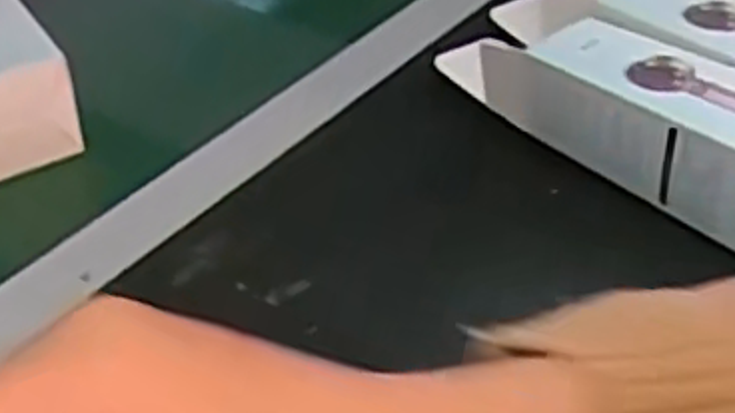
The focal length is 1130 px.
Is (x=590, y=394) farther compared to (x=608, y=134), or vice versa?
(x=608, y=134)

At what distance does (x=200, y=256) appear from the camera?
0.502 metres

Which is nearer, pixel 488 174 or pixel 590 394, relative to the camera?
pixel 590 394

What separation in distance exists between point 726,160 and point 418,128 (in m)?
0.155

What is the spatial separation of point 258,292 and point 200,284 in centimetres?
2.9

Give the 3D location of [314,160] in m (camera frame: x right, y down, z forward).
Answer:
(-0.025, -0.022, 0.535)

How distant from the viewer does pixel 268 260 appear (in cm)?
50.9

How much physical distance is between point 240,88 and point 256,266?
0.302m

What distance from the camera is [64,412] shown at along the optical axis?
7.66 inches

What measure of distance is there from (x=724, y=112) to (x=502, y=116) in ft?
0.401

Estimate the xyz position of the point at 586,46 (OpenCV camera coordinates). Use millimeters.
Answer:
(102, -75, 524)

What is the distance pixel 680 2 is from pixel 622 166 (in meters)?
0.097

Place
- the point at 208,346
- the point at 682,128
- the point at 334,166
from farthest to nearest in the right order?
the point at 334,166 > the point at 682,128 > the point at 208,346

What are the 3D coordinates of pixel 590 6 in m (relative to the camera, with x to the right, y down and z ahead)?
(0.111, -0.099, 0.555)

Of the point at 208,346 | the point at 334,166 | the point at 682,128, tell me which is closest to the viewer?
the point at 208,346

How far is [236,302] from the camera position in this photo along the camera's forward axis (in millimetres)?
491

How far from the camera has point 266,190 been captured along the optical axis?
52.1 centimetres

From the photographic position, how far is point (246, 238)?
511 mm

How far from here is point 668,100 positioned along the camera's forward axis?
1.621ft

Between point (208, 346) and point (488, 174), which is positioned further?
point (488, 174)

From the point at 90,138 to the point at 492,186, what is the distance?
0.206 m

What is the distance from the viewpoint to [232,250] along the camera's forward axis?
0.506 meters

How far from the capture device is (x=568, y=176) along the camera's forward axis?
54.0cm
